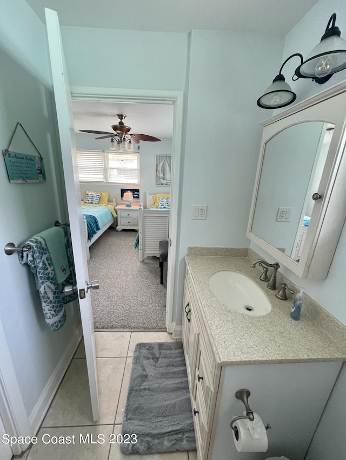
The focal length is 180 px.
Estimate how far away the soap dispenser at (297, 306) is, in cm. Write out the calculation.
Edges: (299, 288), (294, 320)
Physical size ≈ 15.2 cm
Size in pixels = √((299 - 294)² + (320 - 288)²) = 32 px
Distance from the camera = focal length · physical size / size in pixels = 180 · 15.2 / 32 = 85.5 cm
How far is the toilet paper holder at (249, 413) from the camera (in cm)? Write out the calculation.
Edges: (237, 391), (237, 435)
Physical size ≈ 17.2 cm
Size in pixels = 435 - 391 = 44 px
Distance from the camera = focal length · physical size / size in pixels = 180 · 17.2 / 44 = 70.4 cm
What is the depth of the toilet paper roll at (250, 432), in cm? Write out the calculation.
Edges: (254, 412), (254, 452)
Physical size ≈ 14.1 cm
Size in pixels = 452 - 412 = 40 px
Distance from the camera = focal length · physical size / size in pixels = 180 · 14.1 / 40 = 63.5 cm
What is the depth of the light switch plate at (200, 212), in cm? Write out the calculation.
Edges: (191, 212), (207, 212)
Physical size ≈ 12.1 cm
Size in pixels = 207 - 191 = 16 px
Distance from the camera = focal length · physical size / size in pixels = 180 · 12.1 / 16 = 136.1 cm
